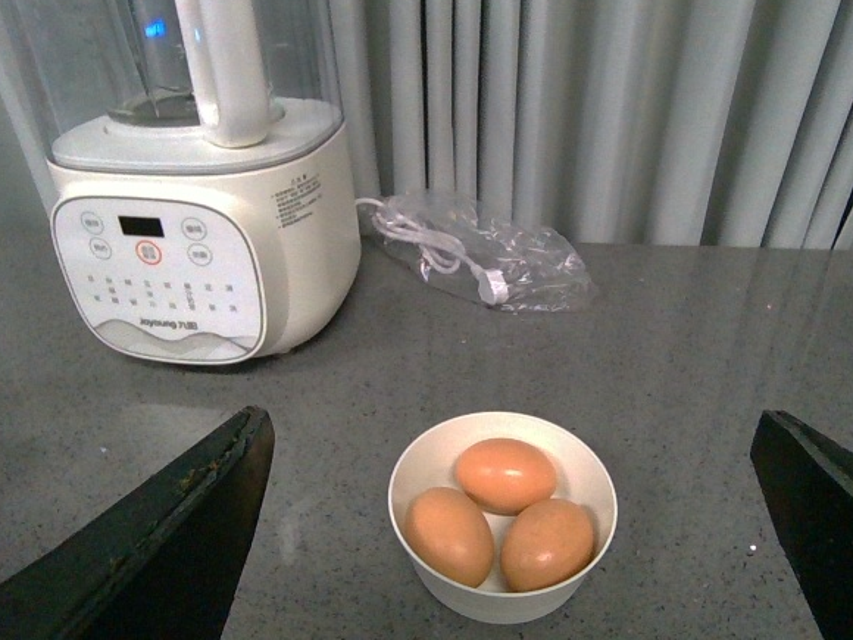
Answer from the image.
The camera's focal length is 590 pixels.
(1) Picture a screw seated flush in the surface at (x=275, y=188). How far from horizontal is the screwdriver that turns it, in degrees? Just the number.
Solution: 3
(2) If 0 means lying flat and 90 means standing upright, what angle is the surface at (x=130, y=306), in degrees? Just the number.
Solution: 88
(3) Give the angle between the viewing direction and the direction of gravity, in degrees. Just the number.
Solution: 57
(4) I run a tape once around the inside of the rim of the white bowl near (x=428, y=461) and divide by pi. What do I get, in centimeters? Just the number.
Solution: 10.8
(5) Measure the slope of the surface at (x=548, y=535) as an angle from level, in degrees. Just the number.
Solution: 5
